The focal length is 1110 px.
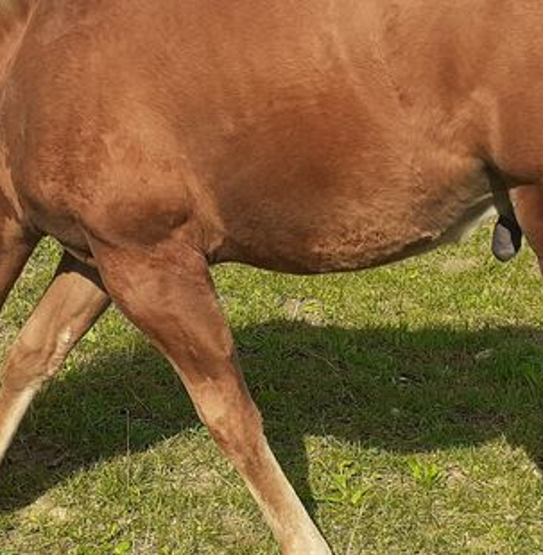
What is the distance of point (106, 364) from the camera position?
4.53 meters

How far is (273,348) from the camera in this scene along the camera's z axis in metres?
4.71

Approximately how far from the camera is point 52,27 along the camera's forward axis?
2.83 meters

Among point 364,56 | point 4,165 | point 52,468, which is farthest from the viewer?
point 52,468

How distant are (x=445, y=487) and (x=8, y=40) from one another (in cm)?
208

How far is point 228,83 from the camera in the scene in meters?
2.64

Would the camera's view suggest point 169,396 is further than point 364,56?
Yes

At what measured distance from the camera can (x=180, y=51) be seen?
2.67 m

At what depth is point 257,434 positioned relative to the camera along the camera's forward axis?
2.96 meters

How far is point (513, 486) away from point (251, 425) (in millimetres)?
1304

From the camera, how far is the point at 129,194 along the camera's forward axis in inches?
106

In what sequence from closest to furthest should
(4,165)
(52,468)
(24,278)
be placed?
(4,165) → (52,468) → (24,278)

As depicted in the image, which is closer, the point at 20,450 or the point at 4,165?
the point at 4,165

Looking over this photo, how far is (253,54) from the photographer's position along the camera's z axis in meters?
2.62

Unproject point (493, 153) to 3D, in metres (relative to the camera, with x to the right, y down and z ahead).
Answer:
(0.51, -0.28, 2.49)

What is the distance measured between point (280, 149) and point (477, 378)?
86.4 inches

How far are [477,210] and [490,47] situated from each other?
48cm

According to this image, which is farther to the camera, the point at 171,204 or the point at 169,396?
the point at 169,396

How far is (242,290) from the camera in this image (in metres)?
5.15

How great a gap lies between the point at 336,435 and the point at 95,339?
119cm

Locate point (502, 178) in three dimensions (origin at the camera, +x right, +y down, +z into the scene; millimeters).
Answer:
(543, -234, 2568)

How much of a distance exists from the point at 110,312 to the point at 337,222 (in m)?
2.34

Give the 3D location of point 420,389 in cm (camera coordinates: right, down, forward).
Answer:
(60, 45, 443)
